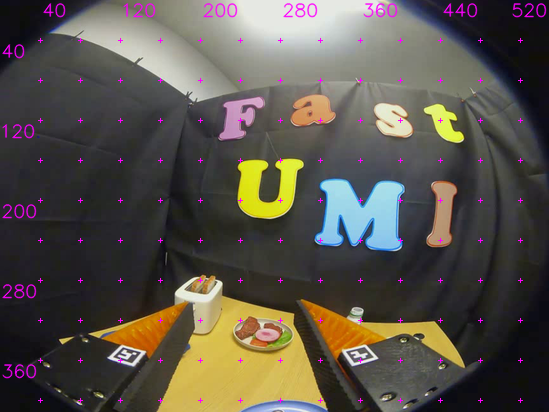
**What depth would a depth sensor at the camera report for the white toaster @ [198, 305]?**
Somewhere near 49.0 cm.

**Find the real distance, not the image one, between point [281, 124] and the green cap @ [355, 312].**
Around 95.0 cm.

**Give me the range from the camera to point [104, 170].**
Somewhere near 70.3 cm.

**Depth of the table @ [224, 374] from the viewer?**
Roughly 33.0 cm from the viewpoint.

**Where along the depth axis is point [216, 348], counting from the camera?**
Around 44.5 cm.

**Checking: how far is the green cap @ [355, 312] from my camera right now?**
Roughly 47.1 cm.

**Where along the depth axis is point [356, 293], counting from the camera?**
Around 73.0 cm.

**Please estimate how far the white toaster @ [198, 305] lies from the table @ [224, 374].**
roughly 24.0 cm

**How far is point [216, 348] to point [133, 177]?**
Around 95.0 cm.

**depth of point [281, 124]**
Maybe 96.4 cm.

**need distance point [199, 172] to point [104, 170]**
Roughly 51.8 cm in a straight line.

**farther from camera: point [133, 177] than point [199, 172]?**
No.

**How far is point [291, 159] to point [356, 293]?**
Best guess: 71.5 cm.

